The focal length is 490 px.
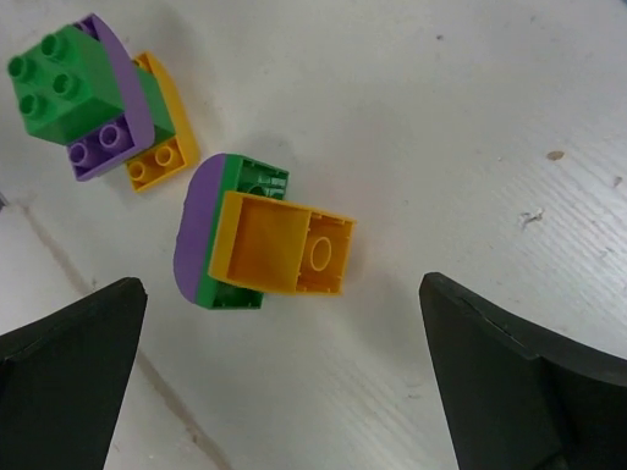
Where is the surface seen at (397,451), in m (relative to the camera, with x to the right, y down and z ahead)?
(0.036, 0.092, 0.208)

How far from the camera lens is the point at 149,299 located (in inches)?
9.57

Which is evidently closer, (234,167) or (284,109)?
(234,167)

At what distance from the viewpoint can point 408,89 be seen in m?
0.213

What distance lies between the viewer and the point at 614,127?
19.1 centimetres

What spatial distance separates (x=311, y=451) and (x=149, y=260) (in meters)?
0.121

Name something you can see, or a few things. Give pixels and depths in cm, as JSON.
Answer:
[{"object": "legos", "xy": [278, 247], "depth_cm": 17.3}, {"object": "table", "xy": [491, 110], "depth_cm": 20.4}]

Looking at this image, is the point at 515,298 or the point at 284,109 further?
the point at 284,109

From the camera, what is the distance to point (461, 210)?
206 mm

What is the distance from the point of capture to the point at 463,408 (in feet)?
0.374

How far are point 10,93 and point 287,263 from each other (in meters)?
0.219

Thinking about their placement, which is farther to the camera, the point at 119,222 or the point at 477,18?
the point at 119,222

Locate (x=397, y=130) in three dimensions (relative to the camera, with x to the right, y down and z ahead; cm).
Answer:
(3.7, -4.7, 21.4)

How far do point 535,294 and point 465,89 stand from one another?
90 mm

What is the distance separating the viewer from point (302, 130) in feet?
0.740

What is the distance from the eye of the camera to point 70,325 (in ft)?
0.333

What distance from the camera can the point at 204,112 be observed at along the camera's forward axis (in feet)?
0.786

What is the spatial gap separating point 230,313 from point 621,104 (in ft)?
0.618
